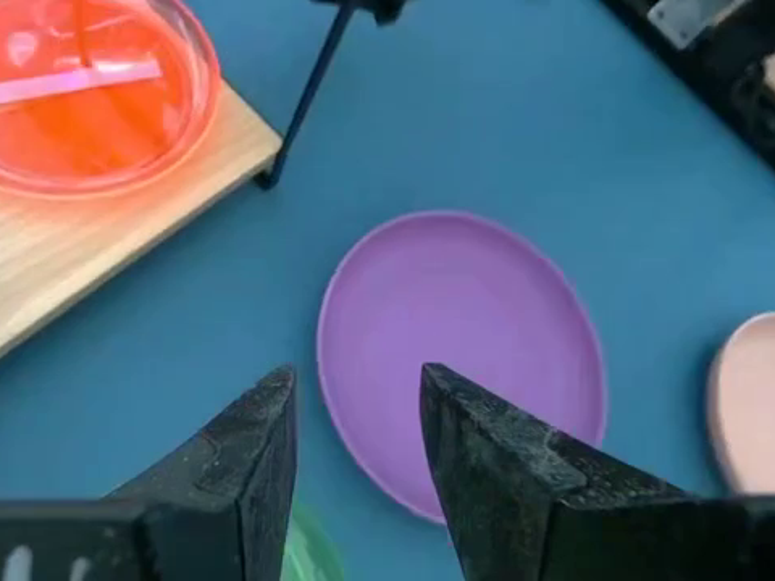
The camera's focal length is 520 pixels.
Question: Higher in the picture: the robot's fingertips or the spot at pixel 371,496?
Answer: In the picture, the robot's fingertips appear higher than the spot at pixel 371,496.

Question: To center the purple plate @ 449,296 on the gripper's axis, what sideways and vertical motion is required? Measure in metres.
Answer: It's 0.074 metres right and 0.065 metres down in the gripper's frame.

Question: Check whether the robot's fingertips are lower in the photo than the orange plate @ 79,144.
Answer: Yes.

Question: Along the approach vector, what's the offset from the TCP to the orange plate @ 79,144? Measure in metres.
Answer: Estimated 0.182 metres.

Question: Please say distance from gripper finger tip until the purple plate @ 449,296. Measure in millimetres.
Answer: The gap is 253 millimetres.

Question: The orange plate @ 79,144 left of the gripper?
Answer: yes

